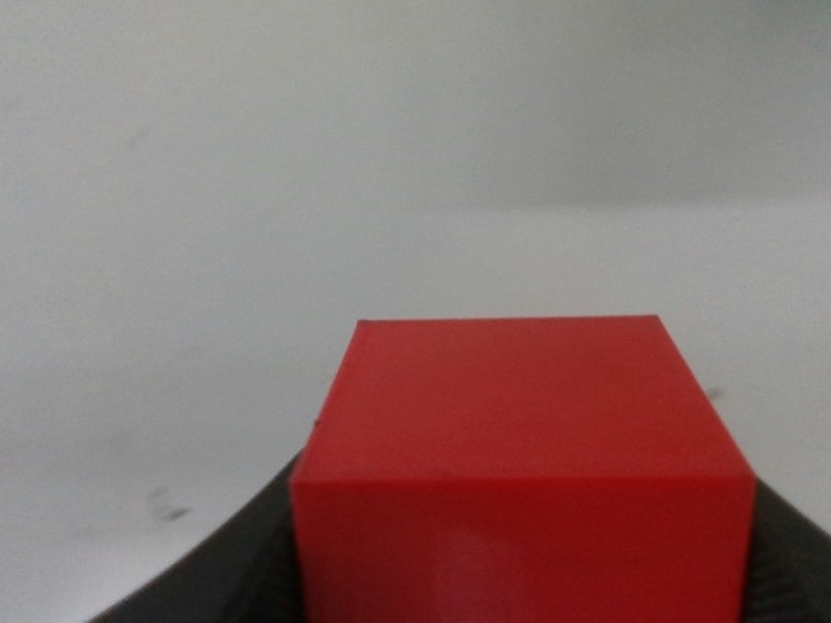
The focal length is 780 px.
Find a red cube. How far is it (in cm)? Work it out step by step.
Location: (523, 466)
Edges: (295, 469), (750, 469)
Size in pixels = 750 − 295 = 455 px
Real size ≈ 5.6 cm
Depth = focal length × real size ÷ size in pixels = 780 × 5.6 ÷ 455 = 9.6 cm
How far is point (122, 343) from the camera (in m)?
0.207
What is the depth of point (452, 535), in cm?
9.1
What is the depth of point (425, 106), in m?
0.185
